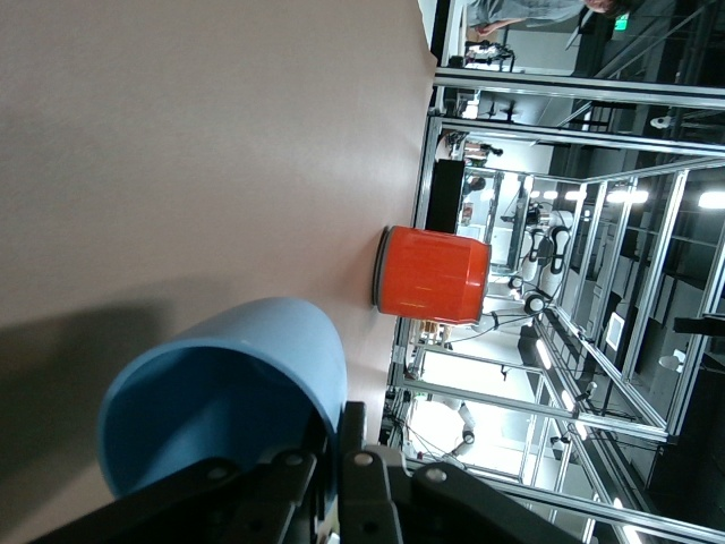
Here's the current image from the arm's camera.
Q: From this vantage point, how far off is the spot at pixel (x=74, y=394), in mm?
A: around 173 mm
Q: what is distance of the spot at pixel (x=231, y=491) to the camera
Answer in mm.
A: around 110 mm
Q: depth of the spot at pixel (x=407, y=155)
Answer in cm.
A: around 96.6 cm
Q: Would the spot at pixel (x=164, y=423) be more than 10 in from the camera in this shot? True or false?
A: false
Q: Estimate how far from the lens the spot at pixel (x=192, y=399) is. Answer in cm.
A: around 17.7 cm
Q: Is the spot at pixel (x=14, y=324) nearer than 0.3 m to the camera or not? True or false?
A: true
